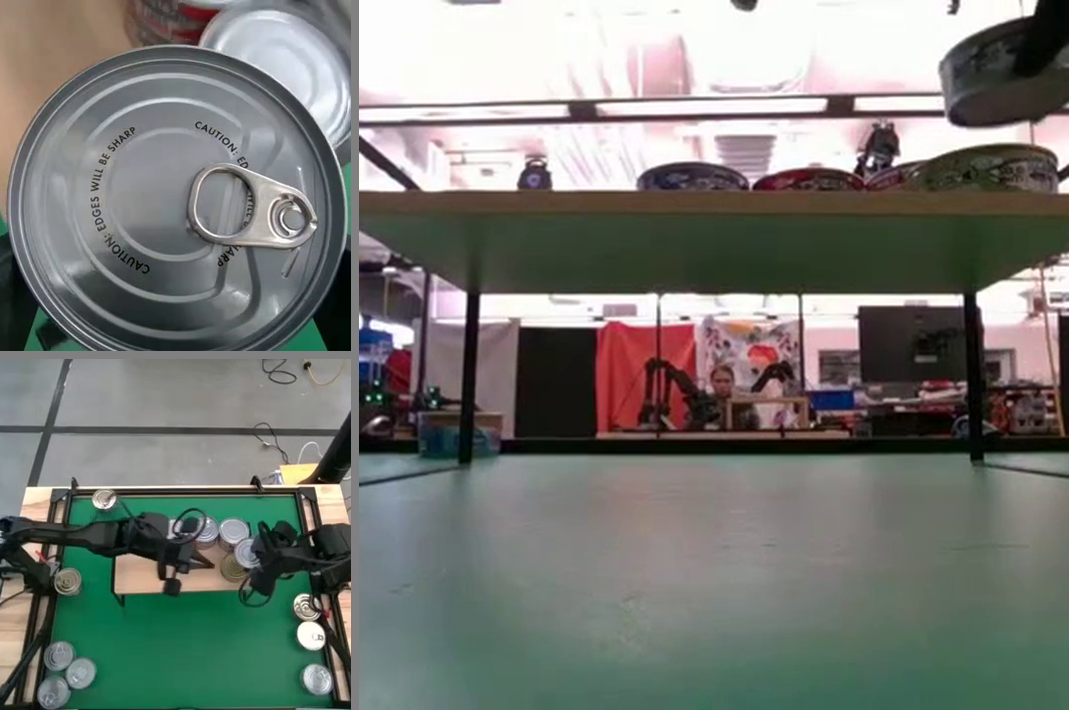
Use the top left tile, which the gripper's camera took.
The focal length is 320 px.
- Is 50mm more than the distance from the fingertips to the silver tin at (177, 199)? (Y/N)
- Y.
